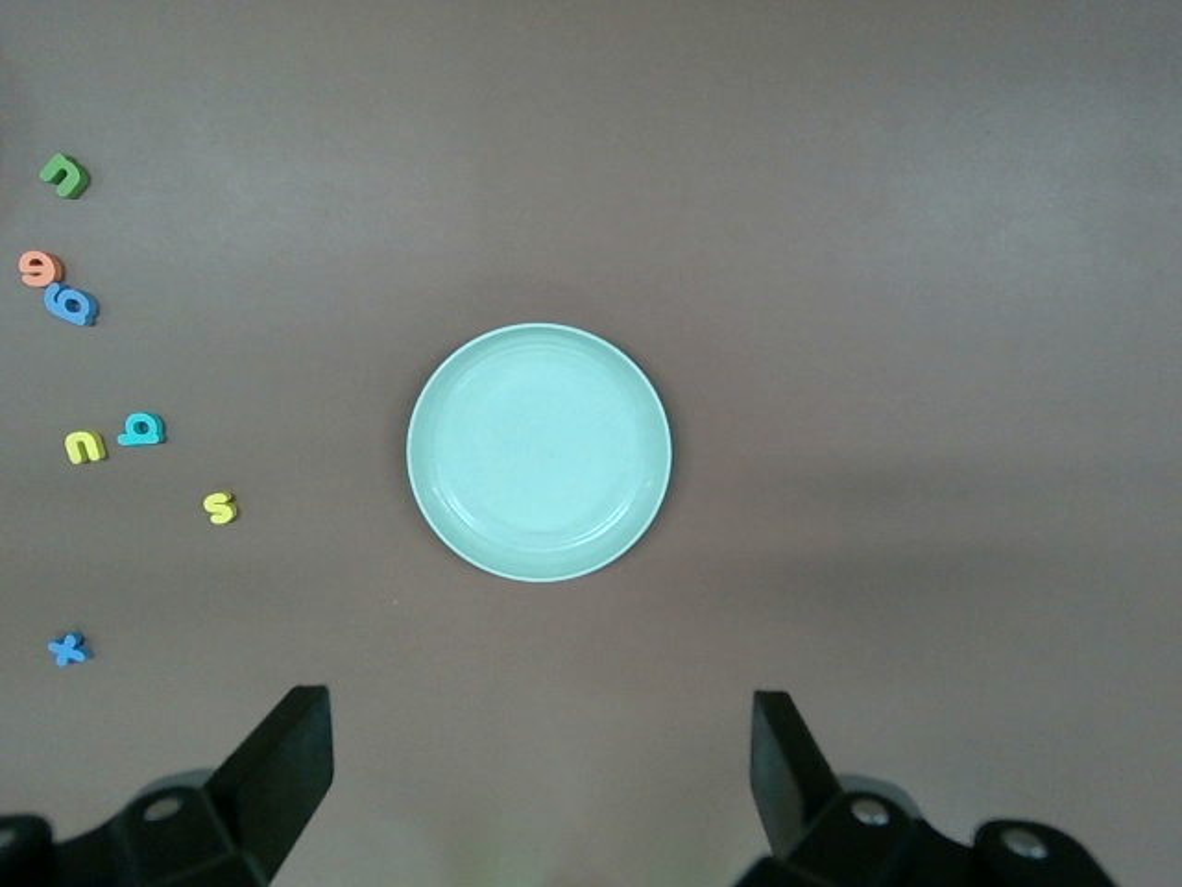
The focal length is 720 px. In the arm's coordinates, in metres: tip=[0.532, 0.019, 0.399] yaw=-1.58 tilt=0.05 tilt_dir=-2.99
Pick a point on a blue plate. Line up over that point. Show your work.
Blue plate: pixel (540, 448)
Spot straight below the gripper: (572, 437)
Offset right in the picture ≈ -0.025 m
Offset up in the picture ≈ -0.008 m
Picture right, in the arm's axes = (cos(yaw), sin(yaw)) = (cos(-1.58), sin(-1.58)) = (-0.009, -1.000)
Picture up, in the arm's axes = (-sin(yaw), cos(yaw)) = (1.000, -0.009)
Move = offset right * picture right + offset up * picture up = -0.025 * (-0.009, -1.000) + (-0.008) * (1.000, -0.009) = (-0.008, 0.025) m
New position = tip + move = (0.532, 0.019) + (-0.008, 0.025) = (0.524, 0.044) m
Length of the move = sqrt((-0.008)^2 + 0.025^2) = 0.026 m
Lined up before moving (within 0.02 m)? 0.026 >= 0.02, so no
